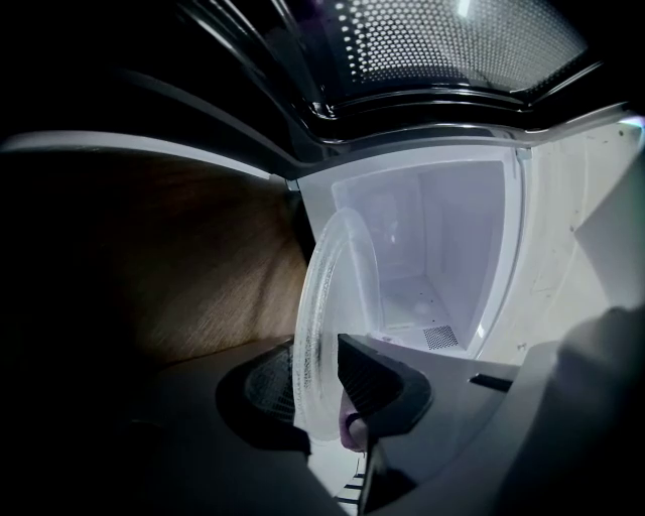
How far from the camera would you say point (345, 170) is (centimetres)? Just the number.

12.1

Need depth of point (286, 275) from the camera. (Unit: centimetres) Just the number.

13.6

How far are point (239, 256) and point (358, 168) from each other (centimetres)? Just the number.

11.5

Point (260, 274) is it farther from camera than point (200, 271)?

yep

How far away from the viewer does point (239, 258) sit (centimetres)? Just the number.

8.5

